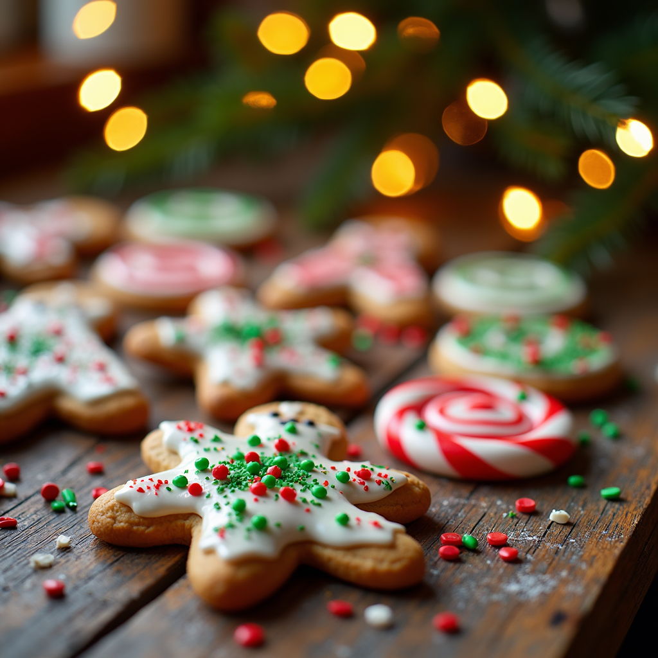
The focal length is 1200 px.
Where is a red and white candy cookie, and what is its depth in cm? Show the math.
Pixel: (475, 428)
Edge pixels: (374, 417), (574, 439)
Size in the image = sqrt((574 - 374)^2 + (439 - 417)^2) = 201 px
Real size ≈ 6.1 cm
Distance from the camera = focal length * real size / size in the image = 1200 * 6.1 / 201 = 36.4 cm
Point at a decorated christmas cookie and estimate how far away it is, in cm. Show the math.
Pixel: (268, 504)
Edge pixels: (105, 494), (420, 515)
Size in the image = sqrt((420 - 105)^2 + (515 - 494)^2) = 316 px
Real size ≈ 8.4 cm
Distance from the camera = focal length * real size / size in the image = 1200 * 8.4 / 316 = 31.9 cm
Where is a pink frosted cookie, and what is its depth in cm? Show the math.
Pixel: (164, 272)
Edge pixels: (93, 276), (241, 267)
Size in the image = sqrt((241 - 93)^2 + (276 - 267)^2) = 148 px
Real size ≈ 5.7 cm
Distance from the camera = focal length * real size / size in the image = 1200 * 5.7 / 148 = 46.2 cm
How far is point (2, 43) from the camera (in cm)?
61.0
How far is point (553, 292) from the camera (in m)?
0.453
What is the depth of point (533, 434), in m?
0.359
